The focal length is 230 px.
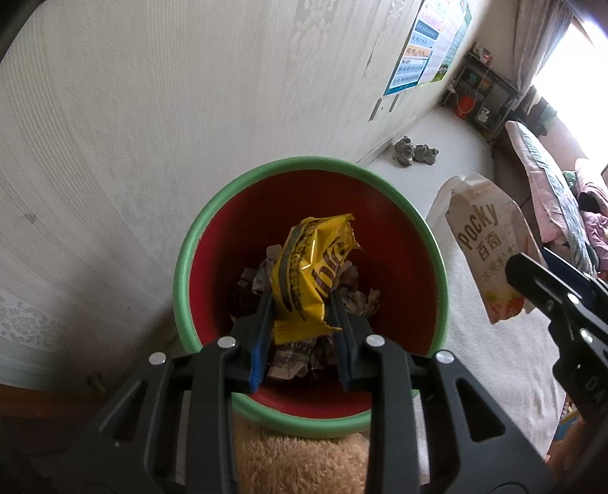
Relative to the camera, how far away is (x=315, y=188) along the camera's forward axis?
0.829ft

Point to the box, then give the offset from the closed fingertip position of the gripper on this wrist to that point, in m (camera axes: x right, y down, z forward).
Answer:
(486, 251), offset (0.111, -0.027, -0.022)

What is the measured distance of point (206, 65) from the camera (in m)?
0.167

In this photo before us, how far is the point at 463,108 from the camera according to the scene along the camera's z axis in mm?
1714

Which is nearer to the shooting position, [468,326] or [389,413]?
[389,413]

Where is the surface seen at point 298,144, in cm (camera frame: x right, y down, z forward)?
(-0.8, -18.0, 42.2)

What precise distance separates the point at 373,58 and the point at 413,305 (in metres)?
0.488

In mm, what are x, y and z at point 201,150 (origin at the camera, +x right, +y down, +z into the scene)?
(-121, -106, 249)

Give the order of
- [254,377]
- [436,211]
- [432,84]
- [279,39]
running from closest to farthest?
[254,377]
[279,39]
[436,211]
[432,84]

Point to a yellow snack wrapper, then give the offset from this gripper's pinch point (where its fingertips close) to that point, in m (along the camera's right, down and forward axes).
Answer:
(312, 274), offset (0.004, -0.020, -0.032)

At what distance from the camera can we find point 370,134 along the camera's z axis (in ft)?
2.453

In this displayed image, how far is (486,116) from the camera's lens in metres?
1.637

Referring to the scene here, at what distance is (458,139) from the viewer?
145.2 cm

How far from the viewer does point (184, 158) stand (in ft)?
0.773

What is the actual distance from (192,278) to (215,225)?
5.5cm

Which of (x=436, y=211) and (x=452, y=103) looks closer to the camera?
(x=436, y=211)

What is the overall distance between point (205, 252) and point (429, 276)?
8.46 inches

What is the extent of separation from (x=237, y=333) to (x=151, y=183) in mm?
217

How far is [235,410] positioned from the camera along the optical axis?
110mm
